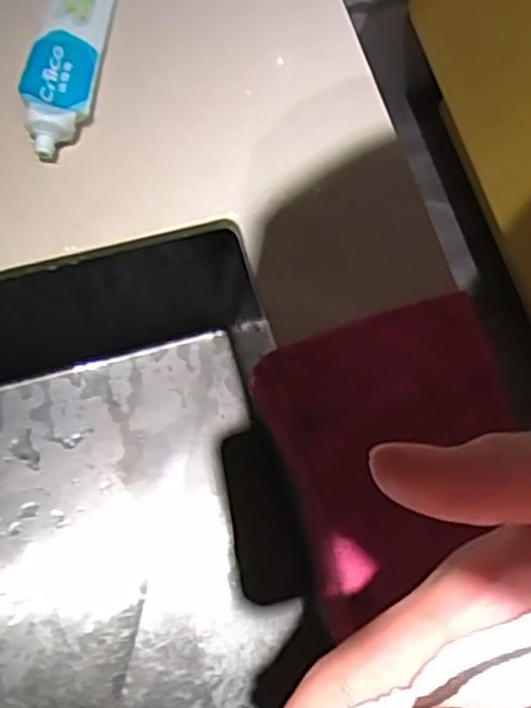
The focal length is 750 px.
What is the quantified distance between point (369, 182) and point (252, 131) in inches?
3.24

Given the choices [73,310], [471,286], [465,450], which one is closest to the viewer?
[465,450]

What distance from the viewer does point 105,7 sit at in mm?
483

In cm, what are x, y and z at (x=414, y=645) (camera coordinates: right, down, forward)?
(3.4, 6.7, 17.8)

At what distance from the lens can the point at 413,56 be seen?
4.353 ft

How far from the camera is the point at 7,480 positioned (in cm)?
63.1

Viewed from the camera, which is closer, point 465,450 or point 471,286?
point 465,450

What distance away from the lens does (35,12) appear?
0.495m

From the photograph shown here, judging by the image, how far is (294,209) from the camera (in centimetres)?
46.9

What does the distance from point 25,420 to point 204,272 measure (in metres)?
0.222

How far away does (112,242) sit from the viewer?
0.454 m

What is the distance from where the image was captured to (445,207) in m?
1.422

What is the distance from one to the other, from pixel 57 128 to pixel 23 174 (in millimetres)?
39

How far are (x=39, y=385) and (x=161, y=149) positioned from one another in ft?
0.902

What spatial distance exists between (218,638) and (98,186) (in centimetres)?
37.3

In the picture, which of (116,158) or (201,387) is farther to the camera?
(201,387)

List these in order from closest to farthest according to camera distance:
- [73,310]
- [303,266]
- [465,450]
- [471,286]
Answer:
[465,450] → [303,266] → [73,310] → [471,286]

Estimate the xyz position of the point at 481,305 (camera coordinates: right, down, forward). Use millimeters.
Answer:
(396, -90, 1398)

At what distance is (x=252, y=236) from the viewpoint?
45.8 centimetres

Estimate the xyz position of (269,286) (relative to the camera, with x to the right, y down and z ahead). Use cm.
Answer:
(0.3, -4.2, 46.0)

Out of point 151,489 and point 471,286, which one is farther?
point 471,286

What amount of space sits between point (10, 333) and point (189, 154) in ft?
0.671

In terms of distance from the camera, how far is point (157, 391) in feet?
2.187
